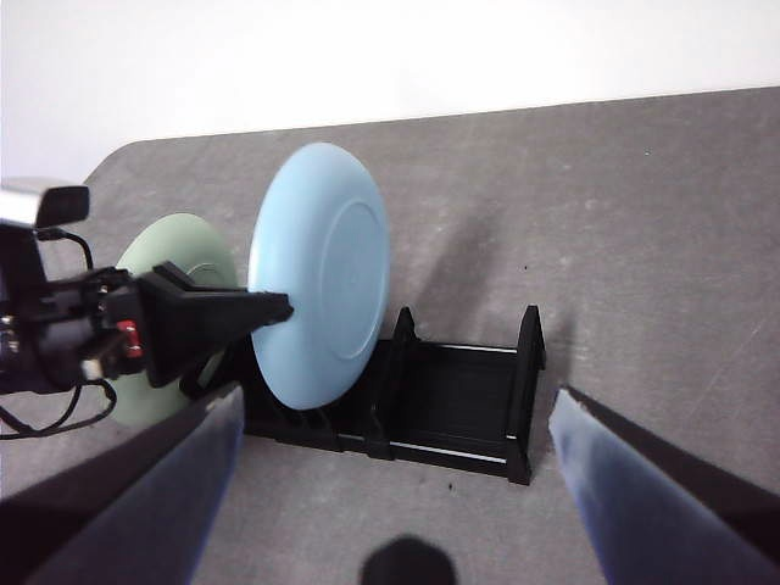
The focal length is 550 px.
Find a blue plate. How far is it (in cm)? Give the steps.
Pixel: (323, 293)
Opposite edges: (318, 143), (318, 407)
Size in pixels = 407 − 143 = 264 px
Physical size ≈ 19.4 cm
Distance = focal length × physical size / size in pixels = 550 × 19.4 / 264 = 40.4 cm
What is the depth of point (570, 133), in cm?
69.7
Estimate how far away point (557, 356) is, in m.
0.50
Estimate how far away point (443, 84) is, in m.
0.78
